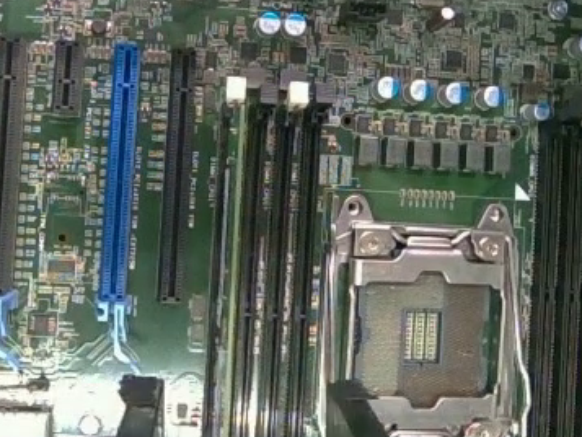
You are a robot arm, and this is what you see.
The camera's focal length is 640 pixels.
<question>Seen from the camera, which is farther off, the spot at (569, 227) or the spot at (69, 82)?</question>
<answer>That's the spot at (569, 227).</answer>
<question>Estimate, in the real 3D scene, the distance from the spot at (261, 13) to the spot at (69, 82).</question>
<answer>Somewhere around 75 millimeters.</answer>
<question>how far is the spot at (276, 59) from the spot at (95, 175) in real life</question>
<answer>Straight line: 79 millimeters.</answer>
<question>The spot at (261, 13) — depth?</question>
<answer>The depth is 234 millimeters.</answer>
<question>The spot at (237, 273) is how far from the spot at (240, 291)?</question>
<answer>Close to 7 millimeters.</answer>
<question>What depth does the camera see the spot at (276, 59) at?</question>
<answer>The spot at (276, 59) sits about 237 millimeters away.</answer>
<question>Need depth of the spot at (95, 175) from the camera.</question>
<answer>It's about 226 millimeters away.</answer>
